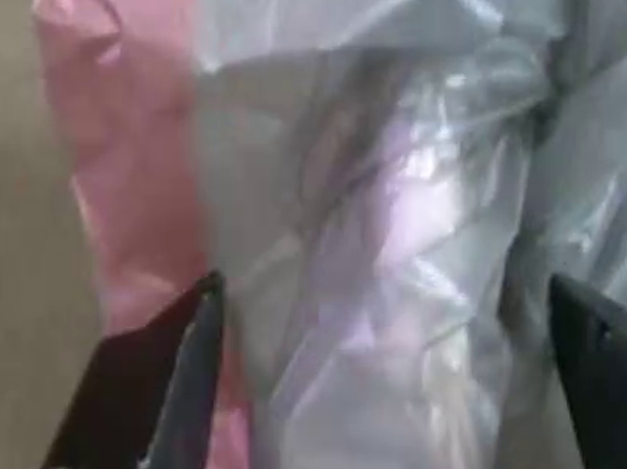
Which is closer to the camera if you compare pixel x=11, y=47 and pixel x=172, y=375? Tell me briefly.
Pixel x=172, y=375 is closer.
What is the distance between the camera and pixel x=135, y=414? Round it. Tell me briefly.
About 10 centimeters.
What's the as-the-crow-flies distance from pixel x=11, y=47 to pixel x=172, y=375? Round it. Tell me briefly.
approx 33 centimeters
Distance of pixel x=137, y=364 relative to pixel x=135, y=414? Round it. Tell me briefly.
Best guess: 1 centimeter.
